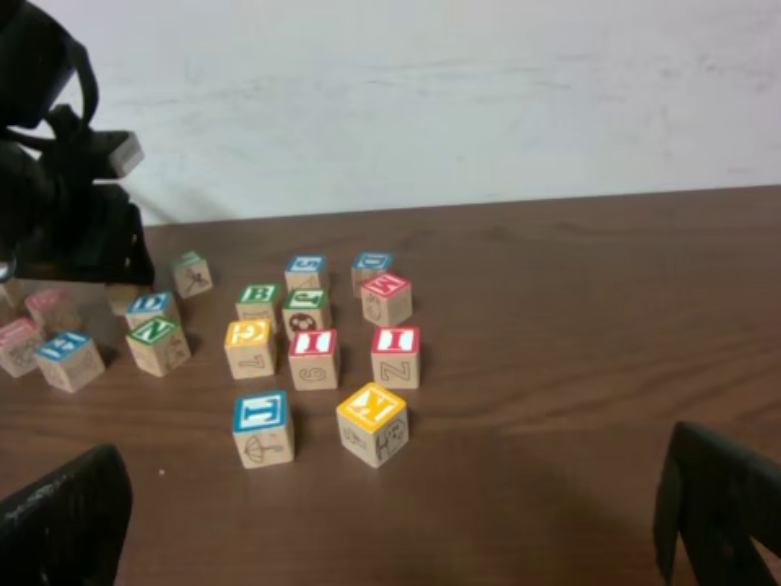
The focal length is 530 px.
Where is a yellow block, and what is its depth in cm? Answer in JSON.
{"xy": [373, 406], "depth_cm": 30.4}
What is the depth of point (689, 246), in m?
0.498
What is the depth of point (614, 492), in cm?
27.9
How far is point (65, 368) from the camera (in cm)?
37.0
